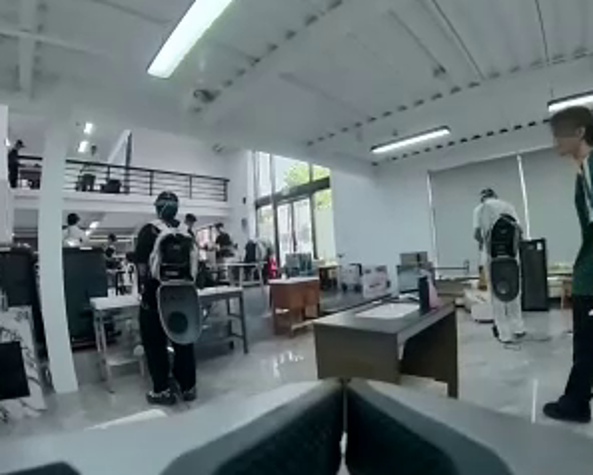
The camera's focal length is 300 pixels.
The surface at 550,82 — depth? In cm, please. About 228 centimeters.
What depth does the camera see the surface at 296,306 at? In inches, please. About 163 inches.
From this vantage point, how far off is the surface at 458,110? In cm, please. About 320 centimeters.
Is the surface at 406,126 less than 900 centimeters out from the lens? Yes.
